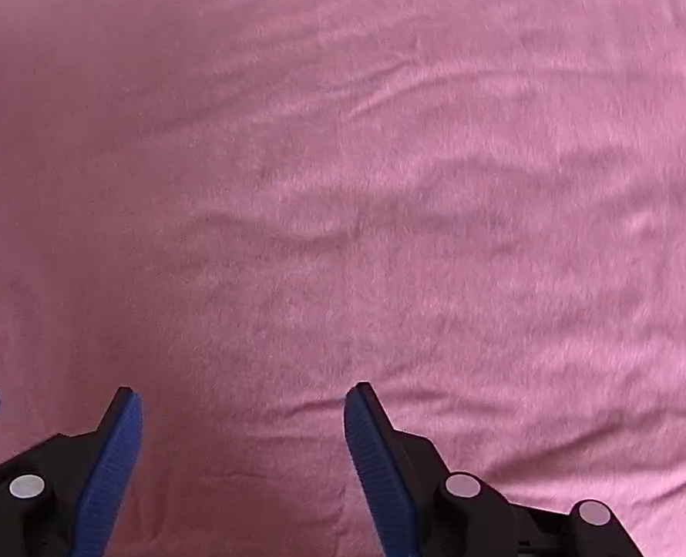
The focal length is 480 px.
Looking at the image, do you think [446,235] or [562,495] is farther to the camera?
[446,235]

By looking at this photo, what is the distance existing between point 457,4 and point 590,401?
0.337m

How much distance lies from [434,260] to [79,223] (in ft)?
1.136

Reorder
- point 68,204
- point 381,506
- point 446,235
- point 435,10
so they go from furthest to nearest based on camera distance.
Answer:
point 68,204, point 435,10, point 446,235, point 381,506

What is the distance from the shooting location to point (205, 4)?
44.8 cm

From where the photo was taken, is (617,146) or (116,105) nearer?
(617,146)

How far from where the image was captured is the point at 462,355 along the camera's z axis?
30.9cm

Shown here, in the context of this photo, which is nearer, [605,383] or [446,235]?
[605,383]

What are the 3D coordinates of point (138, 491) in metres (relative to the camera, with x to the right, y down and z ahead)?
(-0.162, 0.179, 0.339)

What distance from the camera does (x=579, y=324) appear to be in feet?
0.962

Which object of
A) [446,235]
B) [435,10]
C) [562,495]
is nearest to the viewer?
[562,495]

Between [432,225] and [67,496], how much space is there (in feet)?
0.985

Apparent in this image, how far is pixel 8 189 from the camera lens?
476mm

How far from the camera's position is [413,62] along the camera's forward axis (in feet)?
1.205

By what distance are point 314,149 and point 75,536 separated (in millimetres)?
345

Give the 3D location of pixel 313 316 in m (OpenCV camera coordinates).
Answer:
(-0.021, 0.027, 0.342)

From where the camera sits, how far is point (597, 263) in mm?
299

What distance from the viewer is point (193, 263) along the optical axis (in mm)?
380

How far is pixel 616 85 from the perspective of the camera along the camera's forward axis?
319 mm

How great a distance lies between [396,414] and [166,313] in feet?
0.671

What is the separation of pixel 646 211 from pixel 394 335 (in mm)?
212

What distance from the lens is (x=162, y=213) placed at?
1.319ft

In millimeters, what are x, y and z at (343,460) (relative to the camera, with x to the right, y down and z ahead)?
(4, 123, 308)
